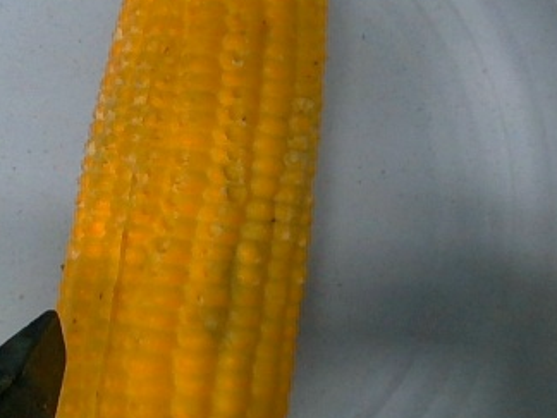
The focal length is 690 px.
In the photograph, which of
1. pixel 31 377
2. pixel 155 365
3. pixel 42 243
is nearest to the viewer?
pixel 31 377

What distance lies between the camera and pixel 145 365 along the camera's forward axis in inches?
4.89

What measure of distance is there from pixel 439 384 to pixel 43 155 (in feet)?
0.371

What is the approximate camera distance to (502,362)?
0.168 metres

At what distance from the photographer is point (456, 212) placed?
0.574ft

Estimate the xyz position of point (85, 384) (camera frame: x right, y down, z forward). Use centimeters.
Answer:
(-3.5, 3.2, 12.6)

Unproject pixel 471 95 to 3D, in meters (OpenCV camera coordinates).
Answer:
(0.050, -0.029, 0.175)

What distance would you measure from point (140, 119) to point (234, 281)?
0.118 feet

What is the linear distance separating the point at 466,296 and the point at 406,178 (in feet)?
0.109

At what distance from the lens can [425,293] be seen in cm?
17.4

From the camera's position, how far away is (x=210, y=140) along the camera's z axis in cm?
13.0

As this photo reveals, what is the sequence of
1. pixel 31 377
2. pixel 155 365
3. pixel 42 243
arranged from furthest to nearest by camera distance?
pixel 42 243 > pixel 155 365 > pixel 31 377

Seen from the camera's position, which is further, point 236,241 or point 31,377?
point 236,241

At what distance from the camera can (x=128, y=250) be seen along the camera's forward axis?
0.128 metres

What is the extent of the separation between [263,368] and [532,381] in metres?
0.070

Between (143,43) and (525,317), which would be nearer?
(143,43)

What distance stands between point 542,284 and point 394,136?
0.051 metres

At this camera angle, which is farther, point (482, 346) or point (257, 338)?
point (482, 346)

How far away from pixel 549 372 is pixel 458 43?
0.275 ft

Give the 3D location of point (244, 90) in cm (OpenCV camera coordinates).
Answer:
(-0.7, -2.3, 13.2)

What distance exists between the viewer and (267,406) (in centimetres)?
13.4

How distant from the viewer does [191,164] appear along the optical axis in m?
0.129

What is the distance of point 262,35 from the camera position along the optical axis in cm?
13.5
